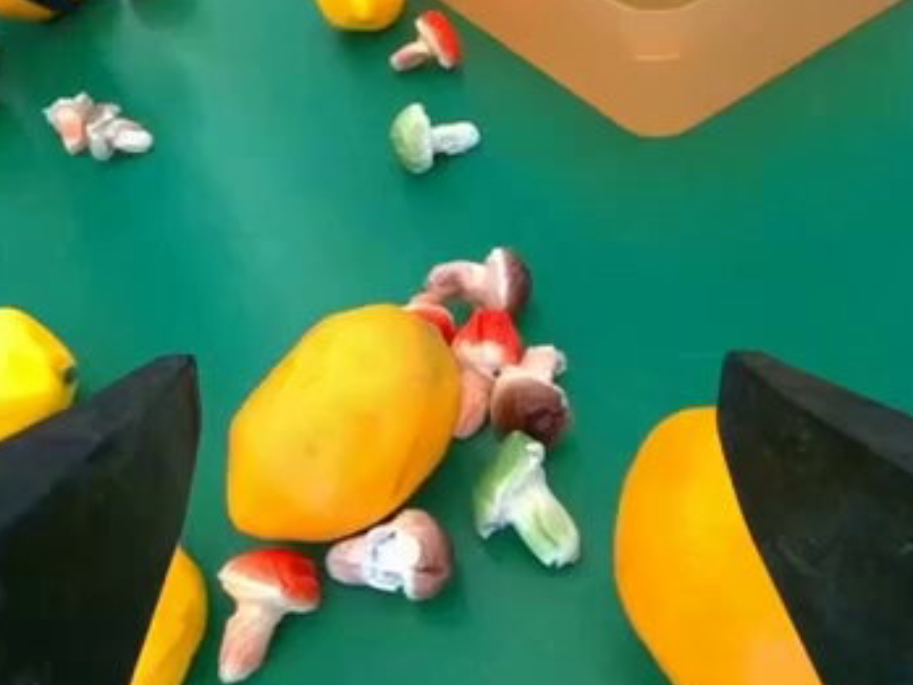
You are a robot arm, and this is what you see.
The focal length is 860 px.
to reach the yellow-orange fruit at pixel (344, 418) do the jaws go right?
Nope.
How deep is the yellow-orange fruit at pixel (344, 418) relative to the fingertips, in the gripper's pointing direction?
10.7 centimetres forward.
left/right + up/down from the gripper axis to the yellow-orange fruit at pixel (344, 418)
2.2 centimetres left, 7.0 centimetres down.
